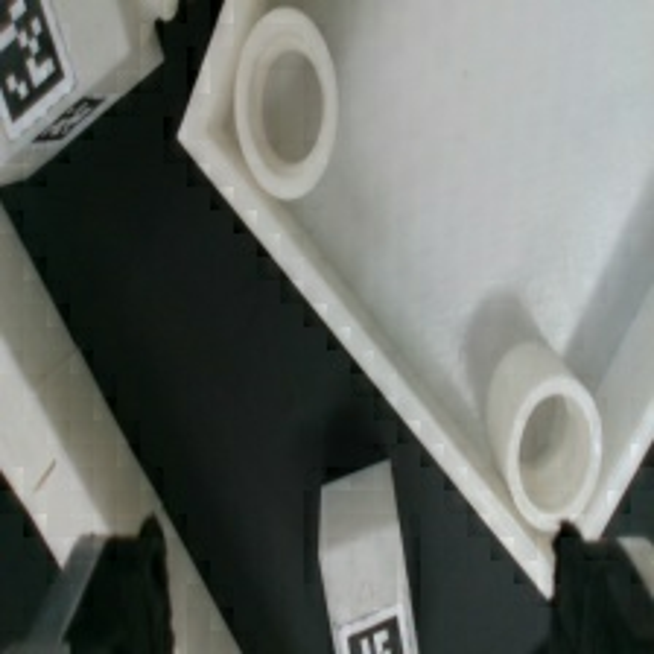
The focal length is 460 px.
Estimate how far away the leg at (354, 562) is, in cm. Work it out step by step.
Actual size ≈ 3.1 cm
Edge pixels: (319, 568), (403, 556)
Size in pixels = √((403 − 319)² + (568 − 556)²) = 85 px
Distance = focal length × actual size / size in pixels = 460 × 3.1 / 85 = 16.8 cm
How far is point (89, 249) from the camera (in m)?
0.182
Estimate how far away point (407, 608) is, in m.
0.173
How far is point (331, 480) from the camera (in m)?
0.196
